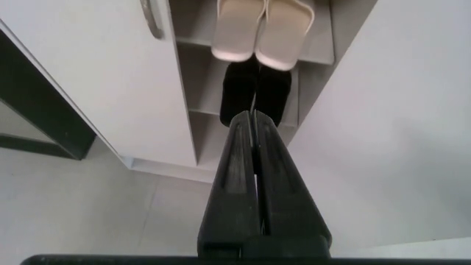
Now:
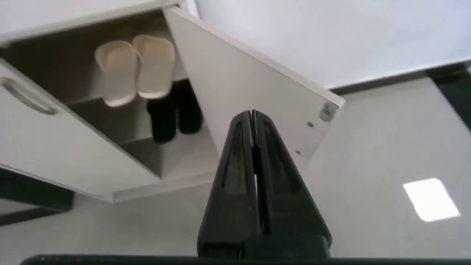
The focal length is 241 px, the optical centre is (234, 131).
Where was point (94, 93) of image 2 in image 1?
[197, 38]
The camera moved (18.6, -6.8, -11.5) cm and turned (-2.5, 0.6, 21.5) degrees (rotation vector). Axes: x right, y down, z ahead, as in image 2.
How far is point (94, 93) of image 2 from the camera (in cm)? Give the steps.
In image 1: (197, 38)
Lens distortion: small
Corrected for the turn = (197, 38) rotated by (2.5, -0.6, -21.5) degrees = (160, 47)
Disparity in x = 160 - 94 = 66 px
Pixels from centre = 160 - 234 = -74 px
Depth = (focal length * move right - pixels from centre * move ahead) / disparity = (241 * 18.6 - (-74) * (-11.5)) / 66 = (4482.6 - 851) / 66 = 3631.6 / 66 = 55.0 cm
